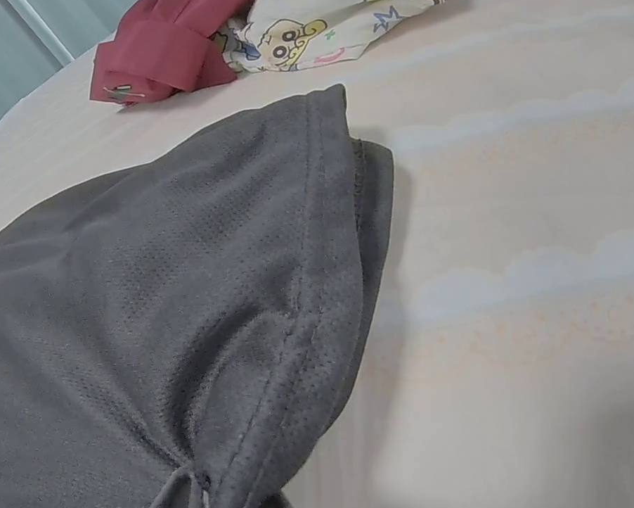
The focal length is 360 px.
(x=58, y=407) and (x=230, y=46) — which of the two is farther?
(x=230, y=46)

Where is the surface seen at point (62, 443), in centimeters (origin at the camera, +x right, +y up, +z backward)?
(-8.6, -6.8, -9.7)

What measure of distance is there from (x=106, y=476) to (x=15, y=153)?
0.692 meters

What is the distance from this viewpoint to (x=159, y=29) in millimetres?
219

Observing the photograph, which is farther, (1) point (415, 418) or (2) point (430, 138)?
(2) point (430, 138)

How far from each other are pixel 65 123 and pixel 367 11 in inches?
18.82

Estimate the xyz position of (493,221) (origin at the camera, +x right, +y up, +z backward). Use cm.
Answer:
(6.1, 1.1, -12.5)

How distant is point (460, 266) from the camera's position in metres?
0.120

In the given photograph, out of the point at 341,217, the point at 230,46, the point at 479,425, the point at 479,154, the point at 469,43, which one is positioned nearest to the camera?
the point at 479,425

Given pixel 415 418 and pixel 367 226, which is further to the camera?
pixel 367 226

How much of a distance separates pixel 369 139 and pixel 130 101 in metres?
0.264

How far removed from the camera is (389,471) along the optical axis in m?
0.088

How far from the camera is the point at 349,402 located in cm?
10.2

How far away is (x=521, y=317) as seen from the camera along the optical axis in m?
0.103

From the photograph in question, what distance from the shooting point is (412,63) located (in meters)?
0.202

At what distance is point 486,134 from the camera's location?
151mm

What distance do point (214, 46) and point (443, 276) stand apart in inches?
9.74

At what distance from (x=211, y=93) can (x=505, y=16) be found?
216mm

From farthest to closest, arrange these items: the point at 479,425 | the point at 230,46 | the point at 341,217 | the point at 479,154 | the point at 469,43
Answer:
the point at 230,46, the point at 469,43, the point at 479,154, the point at 341,217, the point at 479,425

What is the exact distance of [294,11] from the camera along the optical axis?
0.220m

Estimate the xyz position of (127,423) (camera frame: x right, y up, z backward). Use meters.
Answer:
(-0.055, -0.052, -0.093)

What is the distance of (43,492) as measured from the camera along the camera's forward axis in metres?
0.089

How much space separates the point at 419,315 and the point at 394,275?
1.7cm
